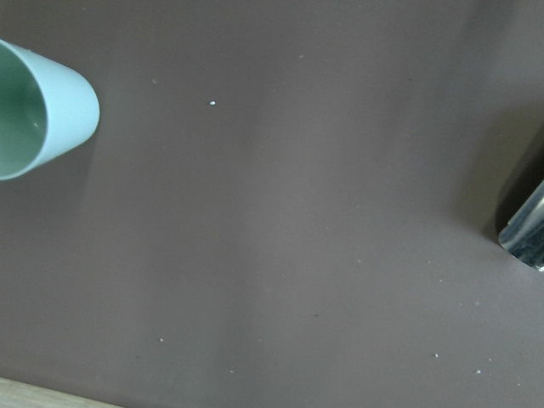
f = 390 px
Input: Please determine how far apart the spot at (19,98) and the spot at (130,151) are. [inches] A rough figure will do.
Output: 3 inches
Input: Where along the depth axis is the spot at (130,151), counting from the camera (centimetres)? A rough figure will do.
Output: 29 centimetres
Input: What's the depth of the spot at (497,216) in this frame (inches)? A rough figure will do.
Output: 12 inches
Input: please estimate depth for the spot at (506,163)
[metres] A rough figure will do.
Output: 0.29 metres
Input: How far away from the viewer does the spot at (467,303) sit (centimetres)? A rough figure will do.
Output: 32 centimetres
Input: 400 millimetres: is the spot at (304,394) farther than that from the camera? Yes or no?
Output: No
